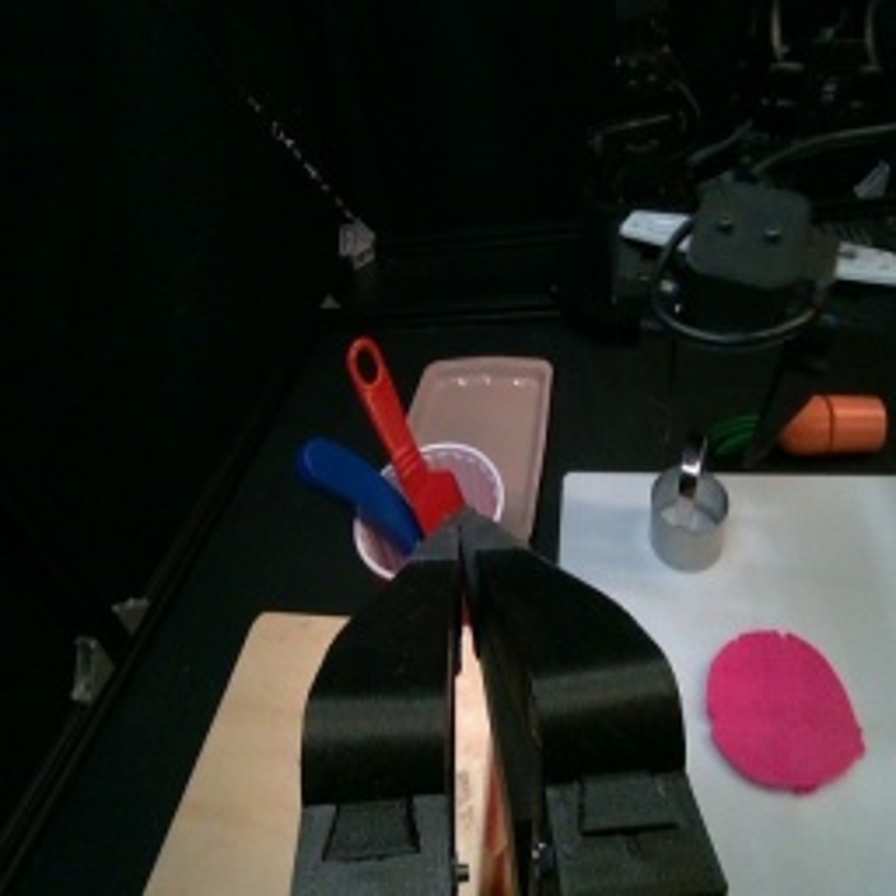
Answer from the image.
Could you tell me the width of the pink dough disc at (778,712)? 8.2 centimetres
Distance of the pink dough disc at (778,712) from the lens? 33.6 centimetres
